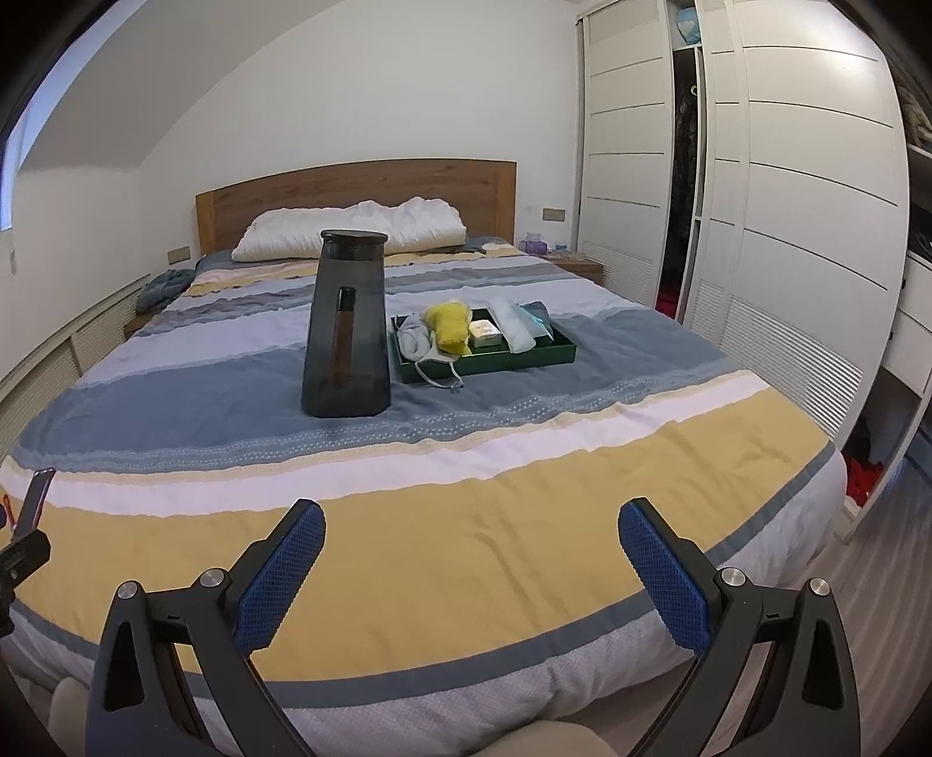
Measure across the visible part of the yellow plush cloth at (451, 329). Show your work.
Real size ≈ 7.4 cm
Edges: (430, 335), (470, 325)
Size in the image = √((470 − 430)² + (335 − 325)²) = 41 px
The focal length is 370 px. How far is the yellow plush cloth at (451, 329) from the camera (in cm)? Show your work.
Distance from the camera = focal length × real size / size in the image = 370 × 7.4 / 41 = 66.8 cm
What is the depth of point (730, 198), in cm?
110.6
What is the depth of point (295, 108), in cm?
128.0
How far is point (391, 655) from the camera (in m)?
0.24
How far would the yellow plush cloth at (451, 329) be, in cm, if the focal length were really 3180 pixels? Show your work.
Distance from the camera = focal length × real size / size in the image = 3180 × 7.4 / 41 = 574.0 cm
